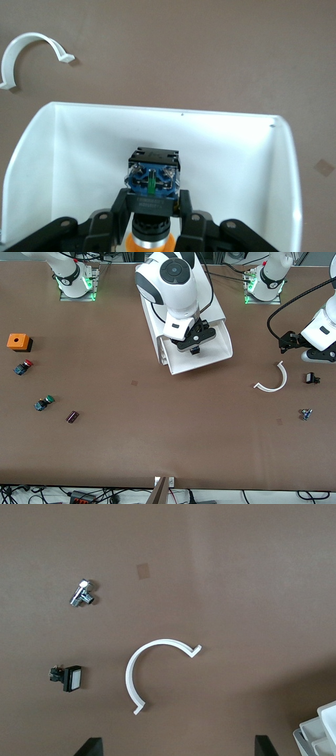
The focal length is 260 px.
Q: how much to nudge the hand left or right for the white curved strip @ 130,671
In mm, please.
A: 128 mm to the left
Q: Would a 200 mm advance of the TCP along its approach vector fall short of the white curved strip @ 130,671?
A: yes
